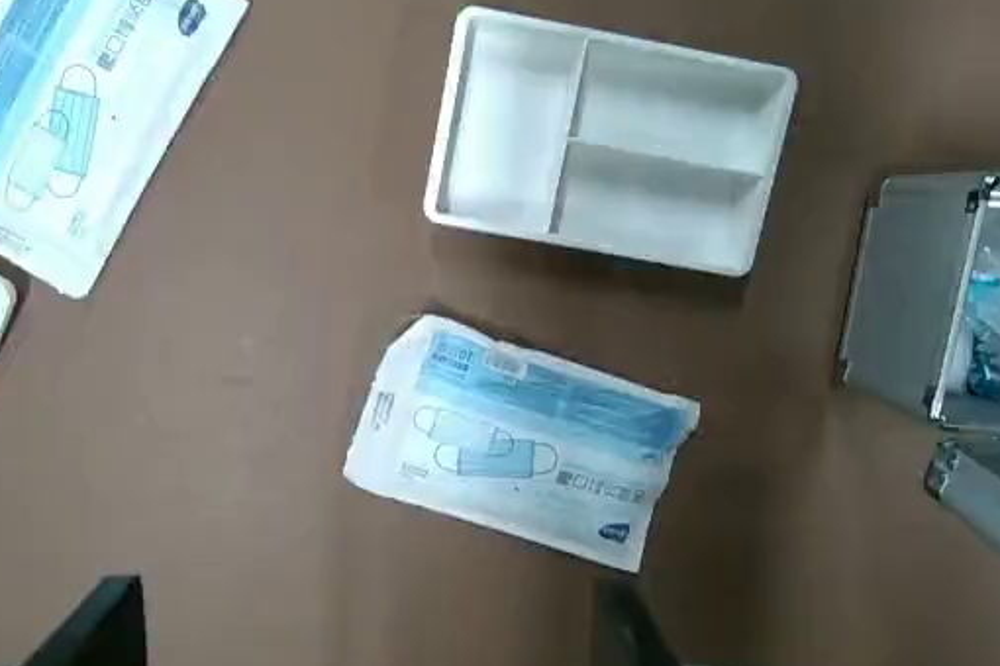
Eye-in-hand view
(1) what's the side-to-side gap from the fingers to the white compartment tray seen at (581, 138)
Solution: right by 120 millimeters
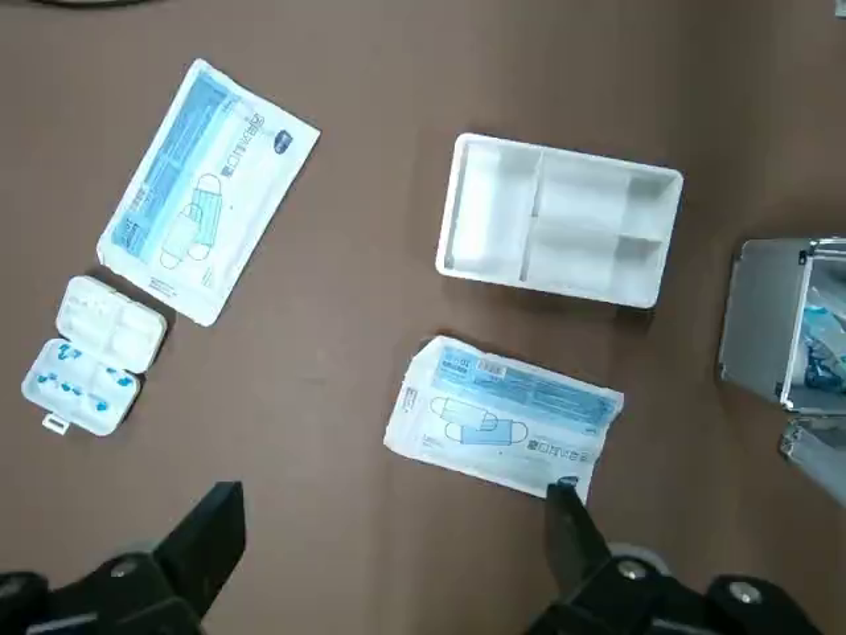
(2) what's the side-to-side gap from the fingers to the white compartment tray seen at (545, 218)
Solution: right by 130 millimeters
